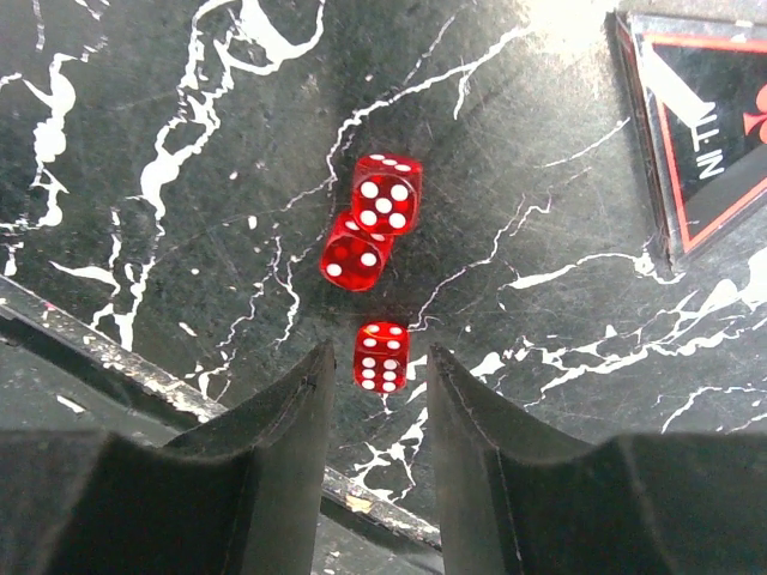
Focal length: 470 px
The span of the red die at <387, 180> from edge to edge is 0.7 inches.
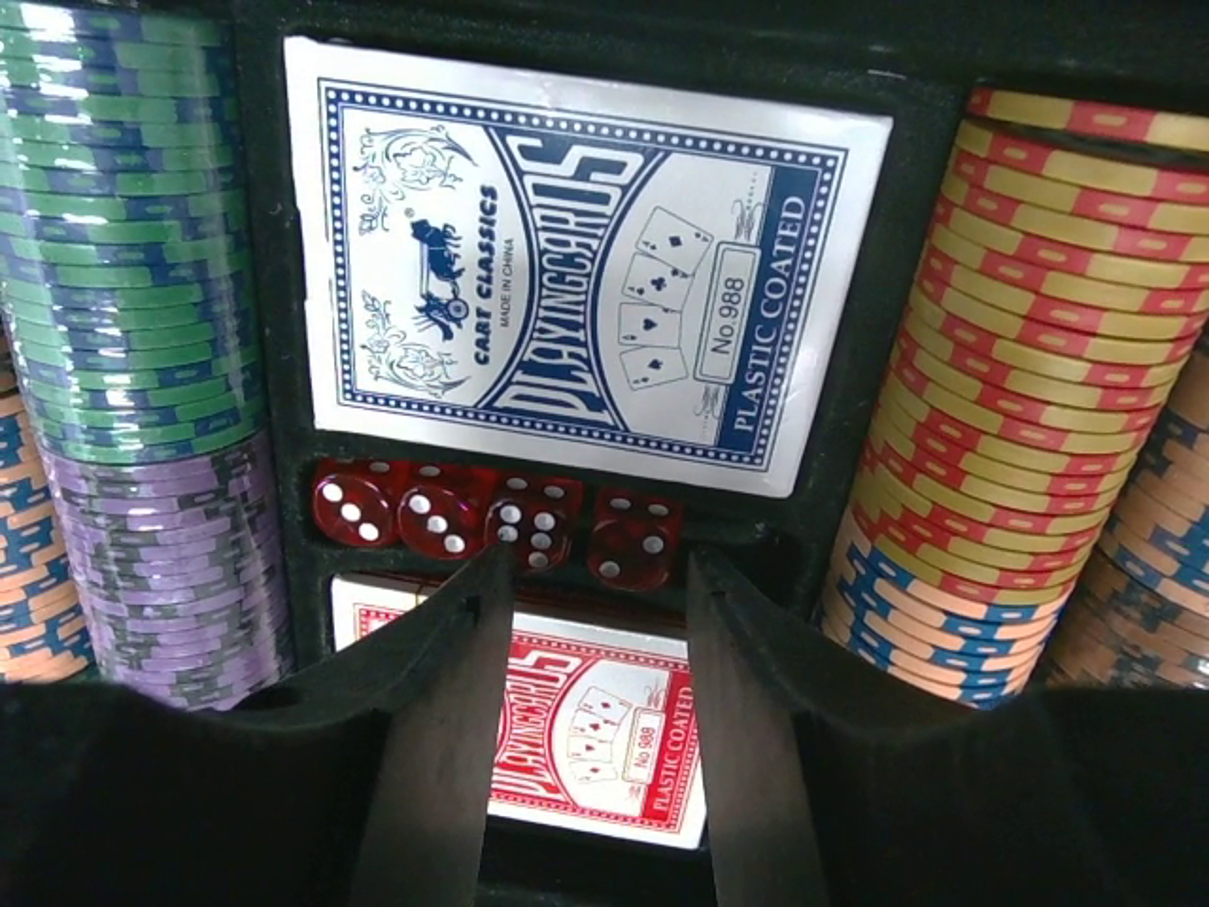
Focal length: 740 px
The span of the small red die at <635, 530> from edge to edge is 0.7 inches.
